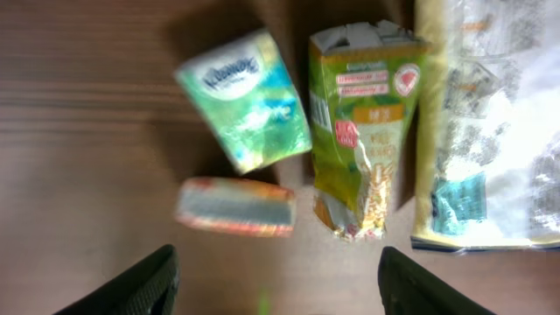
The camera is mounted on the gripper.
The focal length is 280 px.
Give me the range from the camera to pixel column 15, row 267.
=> 10.7 inches.
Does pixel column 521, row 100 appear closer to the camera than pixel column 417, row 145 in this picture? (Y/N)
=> Y.
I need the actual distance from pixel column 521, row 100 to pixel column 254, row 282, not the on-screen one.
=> 11.0 inches.
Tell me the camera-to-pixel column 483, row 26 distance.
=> 5.2 inches.
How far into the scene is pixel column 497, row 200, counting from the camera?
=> 7.8 inches.
